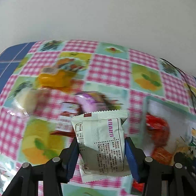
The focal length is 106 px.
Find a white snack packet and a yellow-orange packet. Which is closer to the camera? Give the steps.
White snack packet: pixel (101, 142), depth ~ 10.6 cm
Yellow-orange packet: pixel (53, 78), depth ~ 22.6 cm
Depths: 10.6 < 22.6
Answer: white snack packet
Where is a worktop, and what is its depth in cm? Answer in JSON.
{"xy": [110, 69], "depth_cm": 29.9}
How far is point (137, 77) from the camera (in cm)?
29.8
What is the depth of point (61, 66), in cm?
29.0
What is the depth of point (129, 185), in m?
0.16
